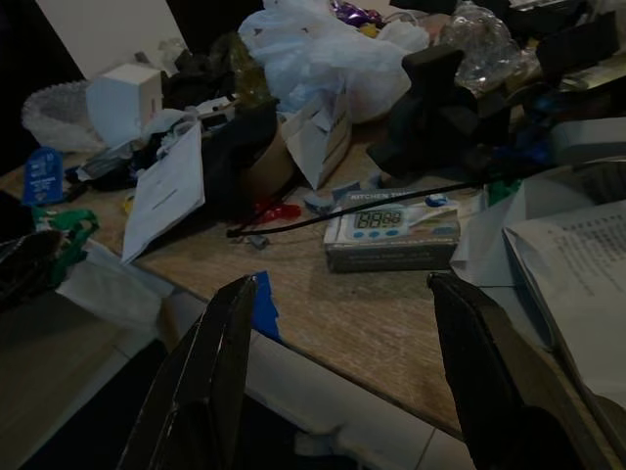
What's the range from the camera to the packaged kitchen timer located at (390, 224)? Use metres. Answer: About 0.245 metres
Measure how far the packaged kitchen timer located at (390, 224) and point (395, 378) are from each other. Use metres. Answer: About 0.094 metres
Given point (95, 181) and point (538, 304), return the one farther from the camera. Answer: Point (95, 181)
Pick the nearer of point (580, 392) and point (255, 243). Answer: Point (580, 392)
